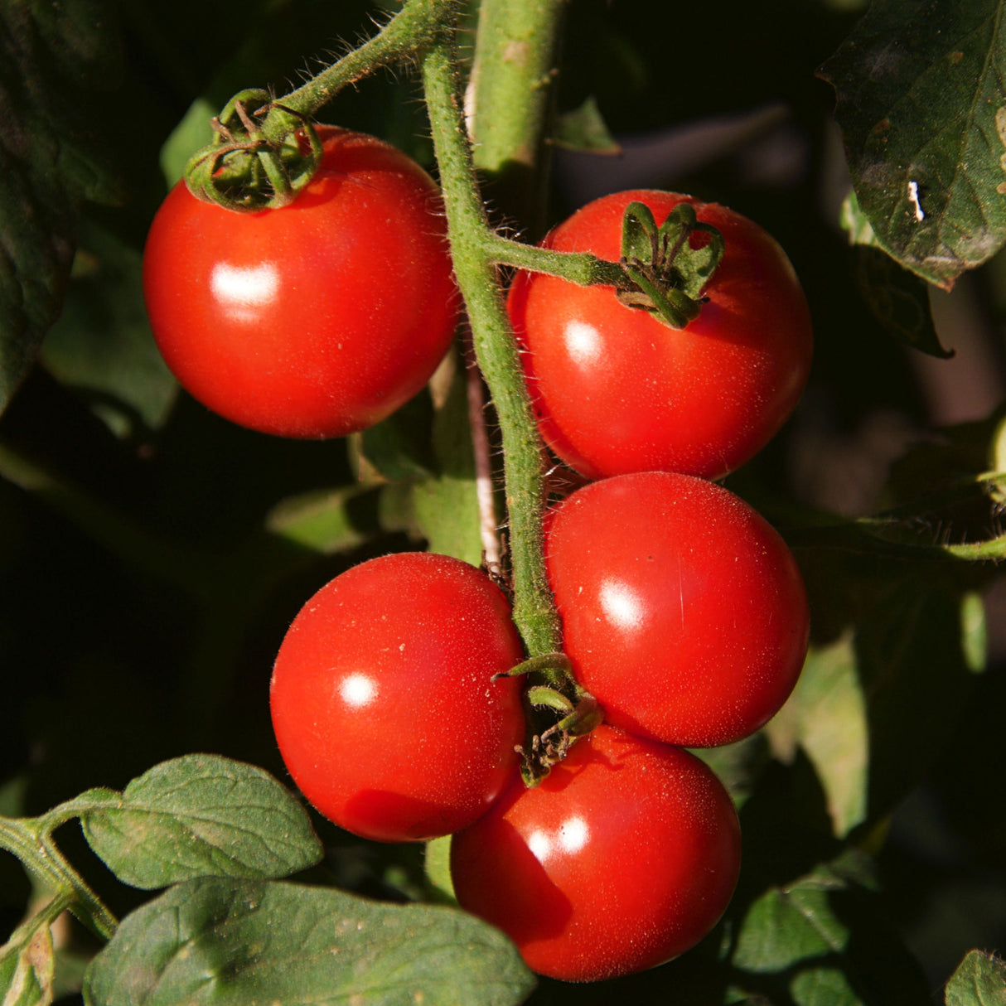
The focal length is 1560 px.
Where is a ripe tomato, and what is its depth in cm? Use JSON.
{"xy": [306, 296], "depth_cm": 26.2}
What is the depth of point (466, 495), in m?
0.313
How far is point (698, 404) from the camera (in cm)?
26.5
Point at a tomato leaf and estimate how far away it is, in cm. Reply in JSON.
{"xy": [199, 825], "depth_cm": 24.5}
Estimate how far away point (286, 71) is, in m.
0.328
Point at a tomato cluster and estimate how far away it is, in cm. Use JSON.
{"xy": [609, 545], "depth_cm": 25.4}
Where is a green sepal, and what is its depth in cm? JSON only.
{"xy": [254, 156], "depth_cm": 25.7}
